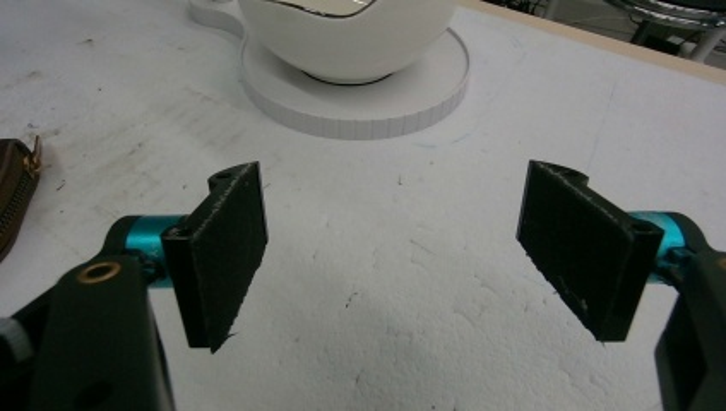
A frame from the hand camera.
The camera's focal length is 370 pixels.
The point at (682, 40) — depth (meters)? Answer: 1.538
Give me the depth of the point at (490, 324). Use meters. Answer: 0.157
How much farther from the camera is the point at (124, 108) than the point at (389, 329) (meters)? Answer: 0.087
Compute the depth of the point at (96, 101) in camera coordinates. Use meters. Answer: 0.245
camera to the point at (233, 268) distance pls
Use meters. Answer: 0.090
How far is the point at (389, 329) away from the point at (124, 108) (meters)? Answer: 0.220
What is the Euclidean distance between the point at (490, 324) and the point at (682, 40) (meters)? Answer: 2.018
